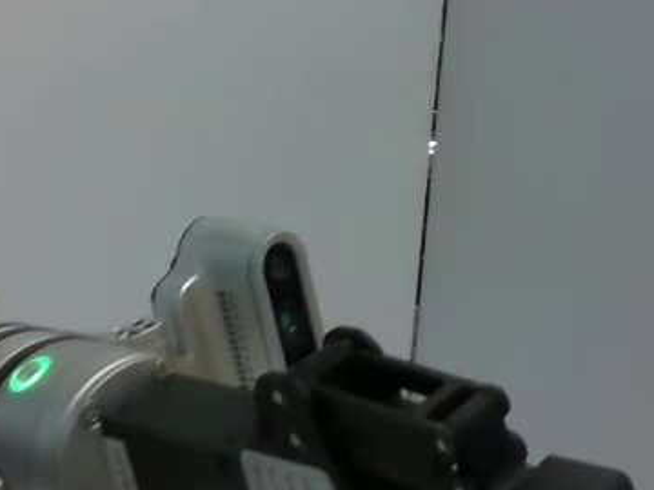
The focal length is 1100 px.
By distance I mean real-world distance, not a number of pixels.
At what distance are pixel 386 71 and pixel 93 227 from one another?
28.1 cm

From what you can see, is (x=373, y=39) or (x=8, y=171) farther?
(x=373, y=39)

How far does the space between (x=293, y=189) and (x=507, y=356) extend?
21.5 centimetres

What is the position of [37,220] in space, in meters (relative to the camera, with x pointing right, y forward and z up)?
(-0.207, 0.796, 0.018)

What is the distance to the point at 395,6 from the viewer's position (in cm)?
92.7

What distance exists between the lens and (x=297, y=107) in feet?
2.91

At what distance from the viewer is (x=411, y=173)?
0.93m

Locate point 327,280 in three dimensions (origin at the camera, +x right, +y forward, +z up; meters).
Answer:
(0.001, 0.898, -0.029)

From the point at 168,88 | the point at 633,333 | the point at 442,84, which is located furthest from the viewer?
the point at 442,84

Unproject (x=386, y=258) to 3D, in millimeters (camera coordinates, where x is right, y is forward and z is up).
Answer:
(50, 922, -11)

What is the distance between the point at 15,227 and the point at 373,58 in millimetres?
324

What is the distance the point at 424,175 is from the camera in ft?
3.08

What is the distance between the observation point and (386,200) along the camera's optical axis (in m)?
0.92

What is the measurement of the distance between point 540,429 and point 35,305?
372 millimetres

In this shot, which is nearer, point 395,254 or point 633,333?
point 633,333

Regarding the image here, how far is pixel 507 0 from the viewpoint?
0.88 m

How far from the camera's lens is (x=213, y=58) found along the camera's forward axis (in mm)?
854

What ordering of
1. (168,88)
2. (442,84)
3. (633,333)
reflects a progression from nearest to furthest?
1. (633,333)
2. (168,88)
3. (442,84)

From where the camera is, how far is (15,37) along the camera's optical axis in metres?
0.79

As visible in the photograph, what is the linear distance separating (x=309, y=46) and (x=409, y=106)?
0.343 feet

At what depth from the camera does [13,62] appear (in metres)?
0.79

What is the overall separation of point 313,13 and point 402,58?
90mm
